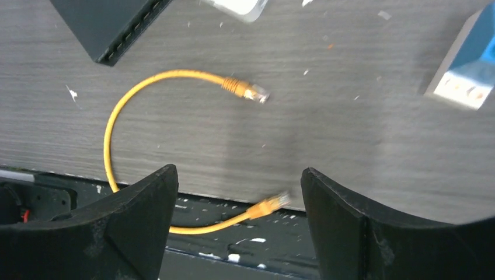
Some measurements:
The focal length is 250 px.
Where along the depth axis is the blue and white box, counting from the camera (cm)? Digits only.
17.7
